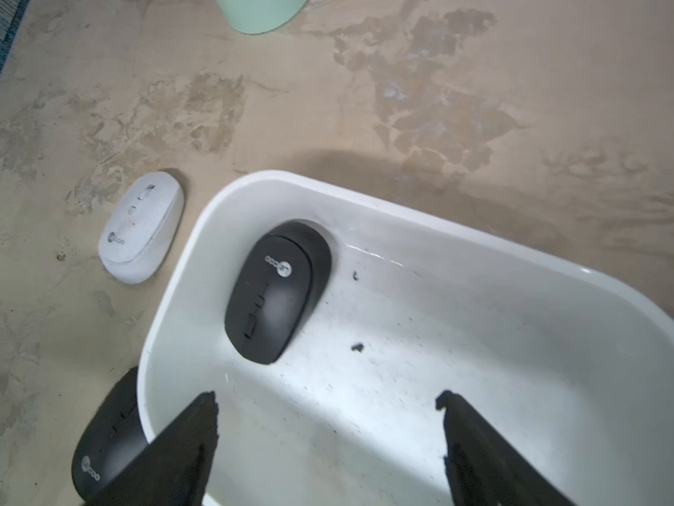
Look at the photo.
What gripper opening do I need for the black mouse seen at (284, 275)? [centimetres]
Maybe 5.8 centimetres.
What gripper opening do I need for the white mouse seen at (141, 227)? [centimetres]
Maybe 5.7 centimetres.
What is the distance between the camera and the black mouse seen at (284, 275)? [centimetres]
19.4 centimetres or so.
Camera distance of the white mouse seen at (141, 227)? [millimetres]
Somewhere near 245 millimetres.
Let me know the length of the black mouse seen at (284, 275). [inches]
I'd put the black mouse seen at (284, 275) at 3.9 inches.
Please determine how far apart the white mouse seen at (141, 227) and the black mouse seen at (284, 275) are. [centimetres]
14.5 centimetres or so.
